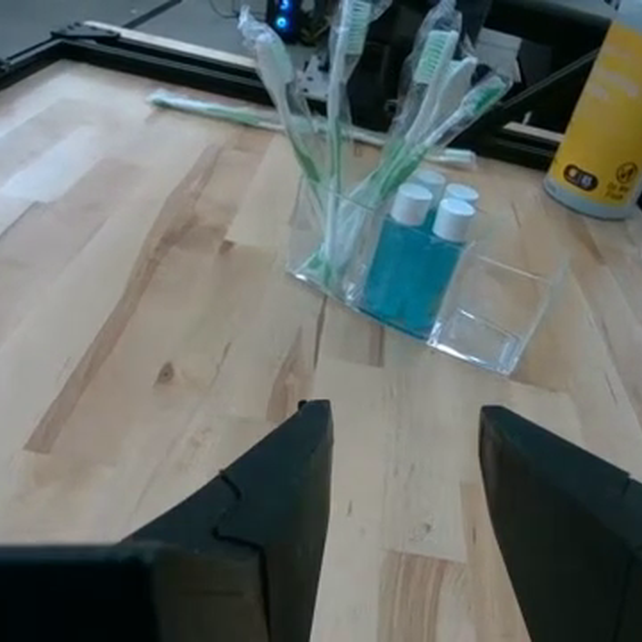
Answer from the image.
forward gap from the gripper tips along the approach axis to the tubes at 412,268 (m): 0.233
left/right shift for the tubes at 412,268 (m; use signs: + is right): 0.023
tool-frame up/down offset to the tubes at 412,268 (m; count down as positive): 0.028
